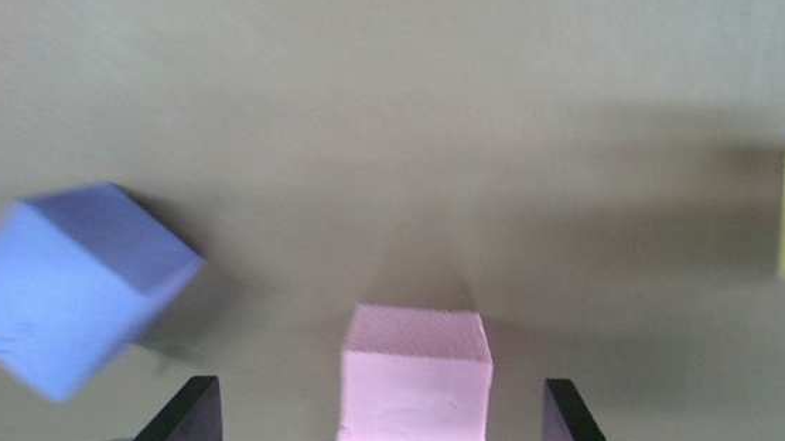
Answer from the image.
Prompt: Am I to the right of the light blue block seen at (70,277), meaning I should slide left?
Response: yes

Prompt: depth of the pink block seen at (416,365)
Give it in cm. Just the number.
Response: 21.5

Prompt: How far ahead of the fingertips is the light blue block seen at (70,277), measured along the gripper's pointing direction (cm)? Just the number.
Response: 4.8

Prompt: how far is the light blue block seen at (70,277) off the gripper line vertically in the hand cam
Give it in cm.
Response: up: 2.9

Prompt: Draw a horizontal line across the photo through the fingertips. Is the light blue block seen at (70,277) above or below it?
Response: above

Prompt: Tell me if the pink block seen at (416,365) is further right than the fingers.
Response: yes

